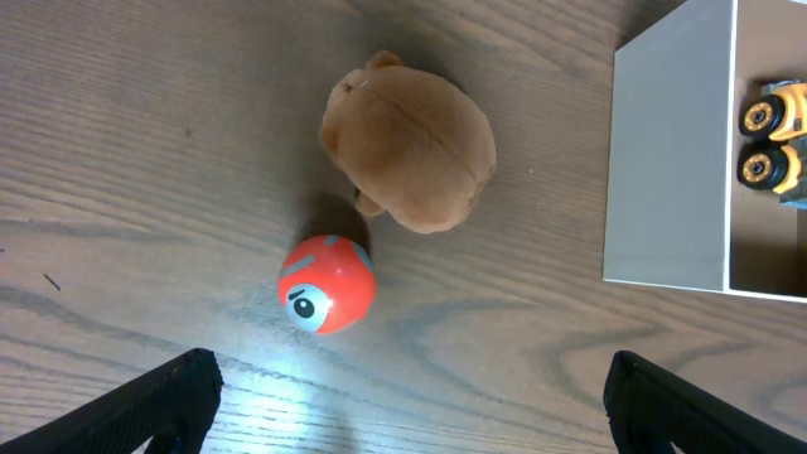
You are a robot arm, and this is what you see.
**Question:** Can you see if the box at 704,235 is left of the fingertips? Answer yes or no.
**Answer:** no

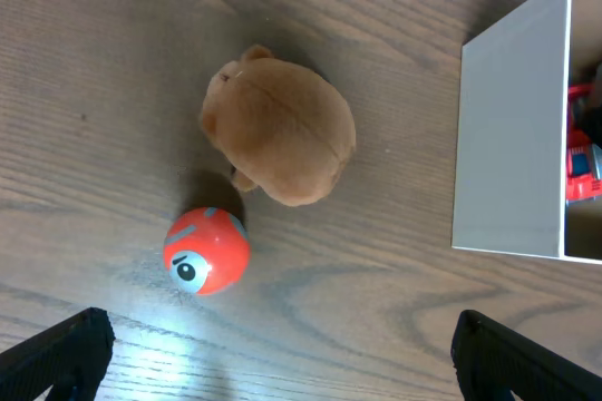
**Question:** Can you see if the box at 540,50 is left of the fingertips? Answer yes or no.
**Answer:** no

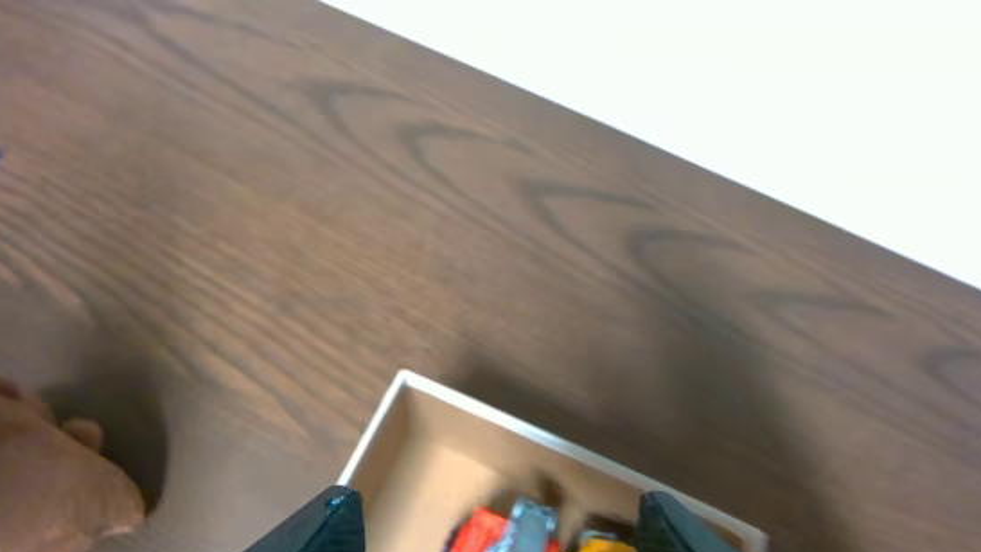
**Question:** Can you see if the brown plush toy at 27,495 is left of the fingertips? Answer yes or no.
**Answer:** yes

